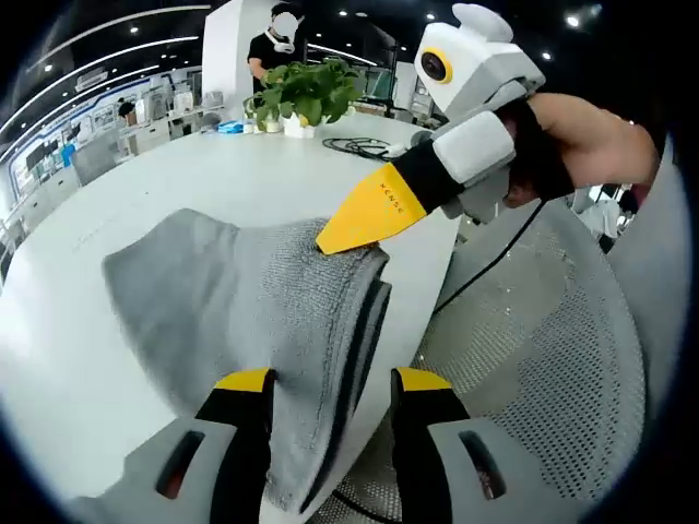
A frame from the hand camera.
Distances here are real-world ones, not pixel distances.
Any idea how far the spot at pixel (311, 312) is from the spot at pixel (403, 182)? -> 6.7 centimetres
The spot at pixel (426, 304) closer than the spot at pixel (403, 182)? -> No
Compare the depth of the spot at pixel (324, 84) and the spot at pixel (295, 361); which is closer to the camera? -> The spot at pixel (295, 361)
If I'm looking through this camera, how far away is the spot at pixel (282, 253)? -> 11.9 centimetres
